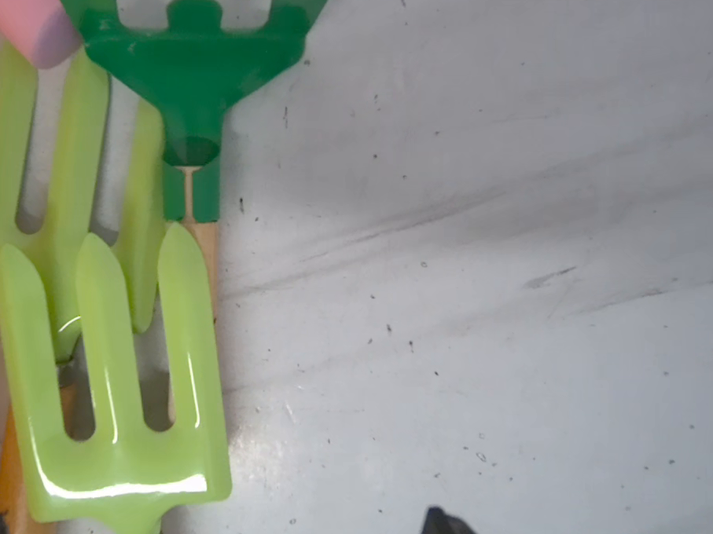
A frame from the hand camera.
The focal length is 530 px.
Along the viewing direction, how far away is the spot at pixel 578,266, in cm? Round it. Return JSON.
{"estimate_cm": 20}
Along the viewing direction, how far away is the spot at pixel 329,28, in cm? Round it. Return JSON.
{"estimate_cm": 17}
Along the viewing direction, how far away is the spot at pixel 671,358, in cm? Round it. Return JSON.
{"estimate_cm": 21}
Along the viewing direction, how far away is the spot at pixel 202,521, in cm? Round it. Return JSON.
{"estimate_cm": 20}
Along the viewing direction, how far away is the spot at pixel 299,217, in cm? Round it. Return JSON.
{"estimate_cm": 18}
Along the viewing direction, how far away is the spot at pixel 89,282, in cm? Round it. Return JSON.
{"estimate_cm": 15}
